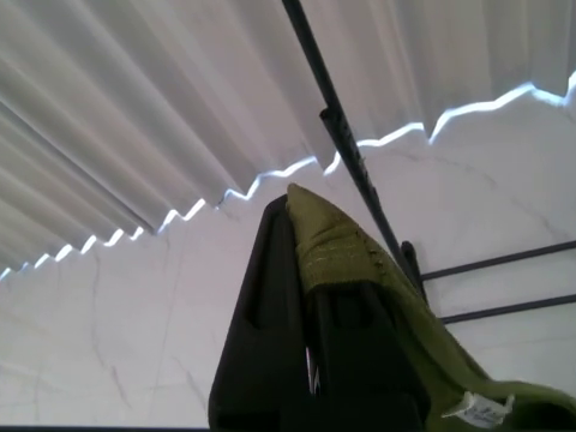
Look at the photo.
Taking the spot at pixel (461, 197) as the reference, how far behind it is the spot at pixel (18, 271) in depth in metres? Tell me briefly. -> About 0.94 m.
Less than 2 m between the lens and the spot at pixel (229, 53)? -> yes
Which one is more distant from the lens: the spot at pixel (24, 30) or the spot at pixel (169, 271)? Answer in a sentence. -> The farther one is the spot at pixel (169, 271).
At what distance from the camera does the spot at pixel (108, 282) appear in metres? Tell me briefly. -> Around 1.86 m.
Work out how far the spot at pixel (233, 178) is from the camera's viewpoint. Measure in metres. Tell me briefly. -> 1.71 m from the camera.
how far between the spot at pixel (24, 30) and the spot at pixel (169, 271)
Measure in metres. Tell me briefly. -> About 1.06 m, straight-line.
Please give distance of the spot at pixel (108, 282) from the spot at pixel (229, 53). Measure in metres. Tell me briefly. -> 1.26 m
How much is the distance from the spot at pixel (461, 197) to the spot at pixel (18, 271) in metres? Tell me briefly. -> Roughly 2.47 m.
